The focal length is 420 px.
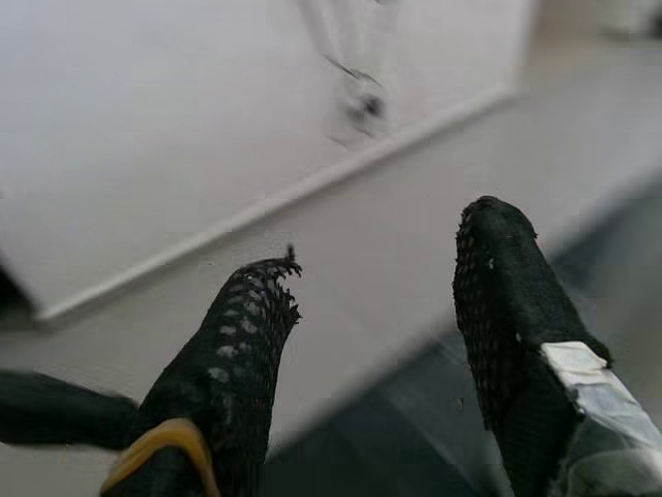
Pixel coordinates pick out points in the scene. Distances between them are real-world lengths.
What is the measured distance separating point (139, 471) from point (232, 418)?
0.01 m

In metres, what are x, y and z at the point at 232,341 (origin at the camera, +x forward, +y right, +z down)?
(0.067, -0.017, 0.016)

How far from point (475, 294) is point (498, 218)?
17mm

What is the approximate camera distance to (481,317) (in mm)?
72

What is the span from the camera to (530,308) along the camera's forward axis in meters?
0.06

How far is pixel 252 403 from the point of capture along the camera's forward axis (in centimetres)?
6.5

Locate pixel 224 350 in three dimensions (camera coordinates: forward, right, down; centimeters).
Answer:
(6.5, -1.7, 1.7)

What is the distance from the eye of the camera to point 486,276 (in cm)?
7.1

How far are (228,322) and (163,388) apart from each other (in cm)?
1.4

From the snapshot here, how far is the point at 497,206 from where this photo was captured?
8.8 centimetres

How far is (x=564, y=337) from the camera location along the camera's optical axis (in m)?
0.06

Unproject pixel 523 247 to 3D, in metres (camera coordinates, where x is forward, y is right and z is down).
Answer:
(0.072, 0.032, 0.001)

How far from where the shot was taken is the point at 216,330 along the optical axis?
68 mm

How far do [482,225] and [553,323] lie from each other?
2.6cm

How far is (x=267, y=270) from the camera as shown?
82 millimetres

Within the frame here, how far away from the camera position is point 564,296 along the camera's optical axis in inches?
2.72

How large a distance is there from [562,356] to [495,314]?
0.01 m
